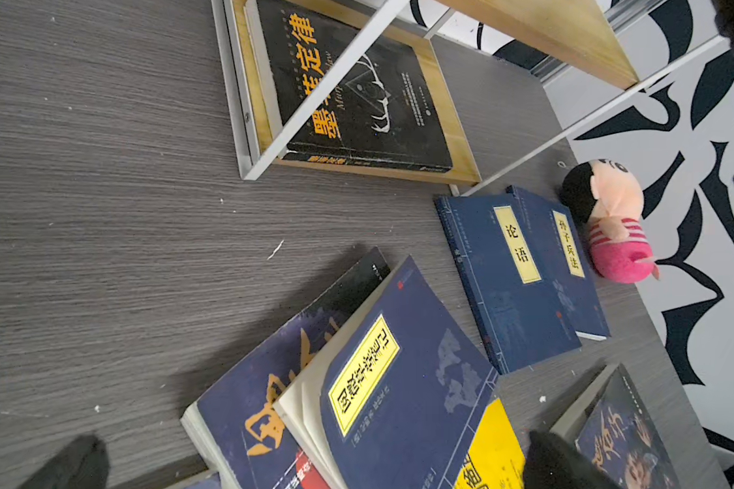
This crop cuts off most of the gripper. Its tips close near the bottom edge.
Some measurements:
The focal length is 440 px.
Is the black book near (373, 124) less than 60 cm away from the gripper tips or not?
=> yep
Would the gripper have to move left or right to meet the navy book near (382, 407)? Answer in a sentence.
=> Horizontally, the navy book near (382, 407) is offset from the gripper to the right.
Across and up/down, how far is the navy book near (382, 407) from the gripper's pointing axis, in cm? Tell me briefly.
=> Move 5.2 cm to the right and 16.9 cm down.
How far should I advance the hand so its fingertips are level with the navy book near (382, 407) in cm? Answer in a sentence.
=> Along the gripper's pointing direction, the navy book near (382, 407) lies ahead of the fingertips by 16.0 cm.
